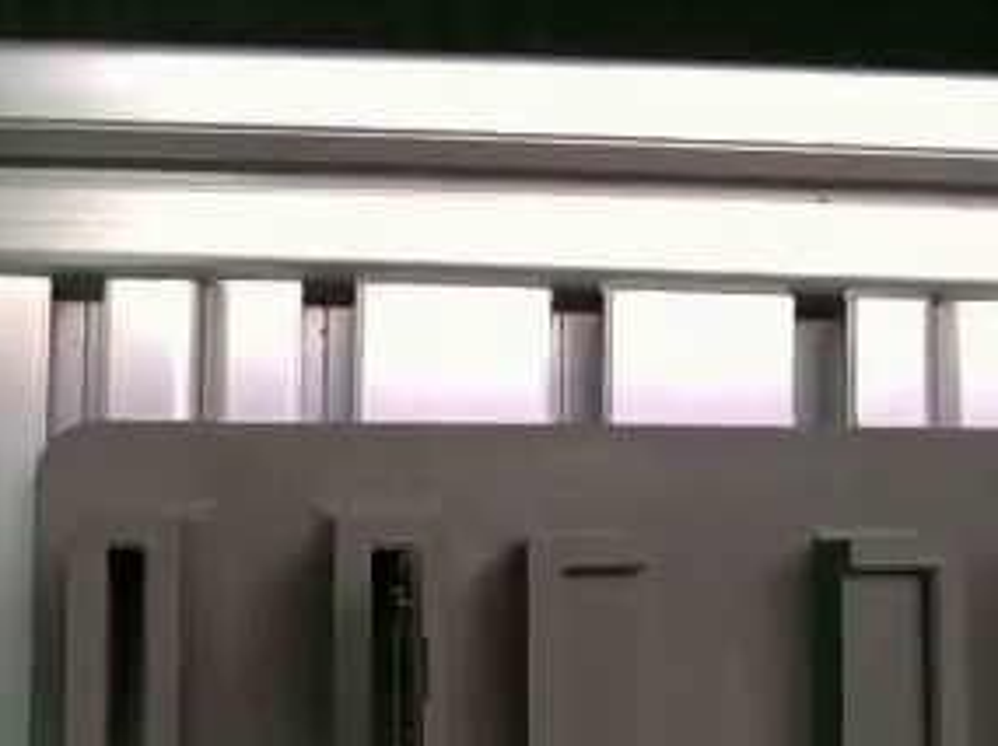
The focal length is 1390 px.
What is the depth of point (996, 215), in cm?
22.6
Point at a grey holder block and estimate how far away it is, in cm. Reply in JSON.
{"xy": [894, 590], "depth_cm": 20.6}
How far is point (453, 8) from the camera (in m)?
1.05
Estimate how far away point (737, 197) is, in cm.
22.8
